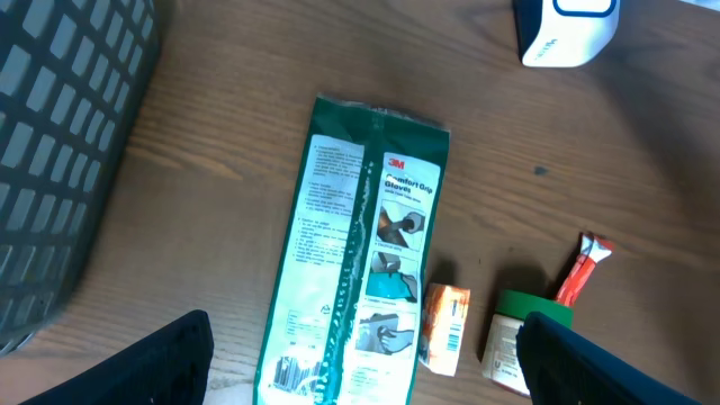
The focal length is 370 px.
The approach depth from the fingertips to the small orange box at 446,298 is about 182 mm.
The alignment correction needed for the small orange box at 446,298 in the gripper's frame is 74 mm right and 145 mm down.
